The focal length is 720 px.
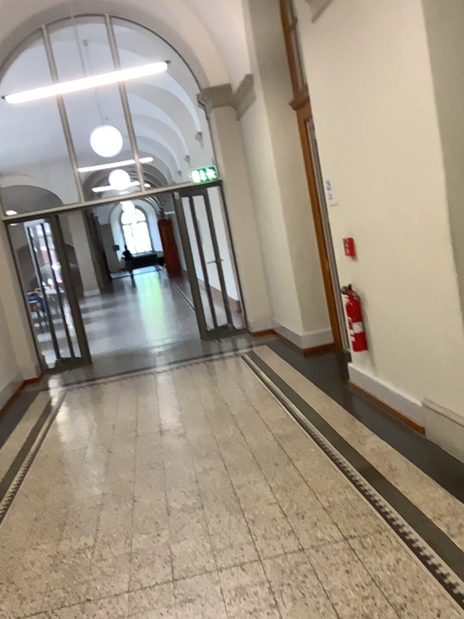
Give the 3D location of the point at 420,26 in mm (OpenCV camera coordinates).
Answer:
(905, -1353, 3531)

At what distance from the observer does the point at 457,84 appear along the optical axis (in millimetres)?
3588

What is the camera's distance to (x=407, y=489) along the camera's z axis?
368 centimetres

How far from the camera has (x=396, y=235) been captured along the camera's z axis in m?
4.37

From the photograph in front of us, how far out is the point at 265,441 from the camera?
4.93 m

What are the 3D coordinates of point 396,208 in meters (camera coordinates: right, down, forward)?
(0.97, -0.59, 4.28)

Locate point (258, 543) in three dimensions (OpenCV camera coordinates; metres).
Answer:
(0.13, 1.11, 3.38)

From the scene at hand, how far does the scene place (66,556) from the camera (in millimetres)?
3621

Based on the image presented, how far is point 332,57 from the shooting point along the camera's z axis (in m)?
5.02

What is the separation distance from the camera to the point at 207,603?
2897 mm

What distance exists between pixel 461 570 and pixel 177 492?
1.92m

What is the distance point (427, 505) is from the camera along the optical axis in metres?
3.43

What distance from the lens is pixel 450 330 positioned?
12.5 ft
